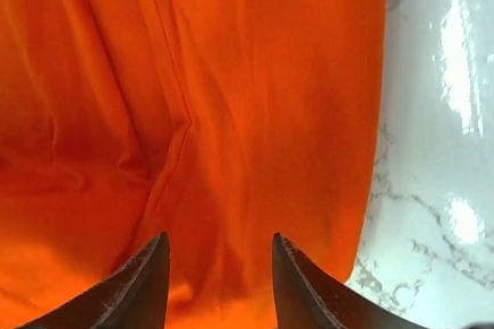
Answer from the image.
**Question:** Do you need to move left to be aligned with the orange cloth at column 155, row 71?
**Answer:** Yes.

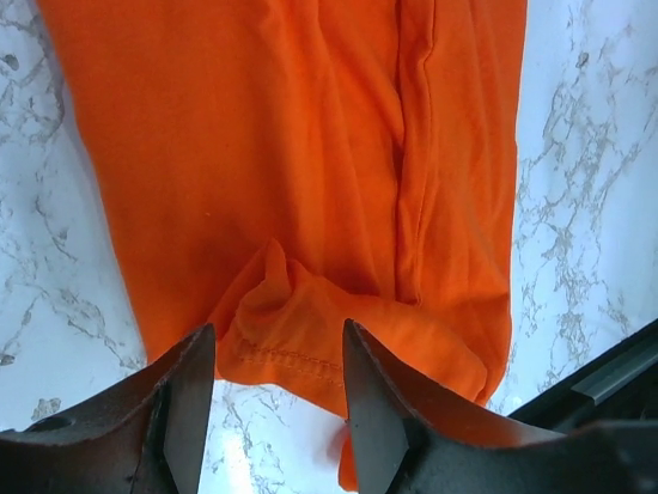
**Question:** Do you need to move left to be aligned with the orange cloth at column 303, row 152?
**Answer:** No.

